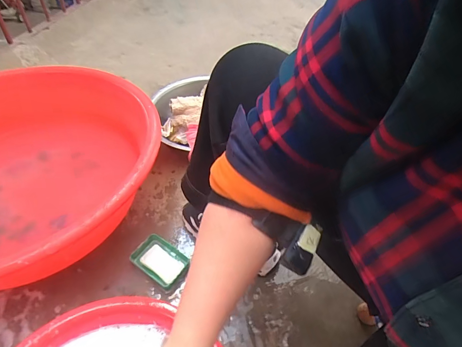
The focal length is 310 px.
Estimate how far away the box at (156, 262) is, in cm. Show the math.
Edge pixels: (140, 244), (181, 277)
Real size ≈ 11.5 cm
Size in the image = √((181 - 140)² + (277 - 244)²) = 53 px
Depth = focal length · real size / size in the image = 310 · 11.5 / 53 = 67.3 cm
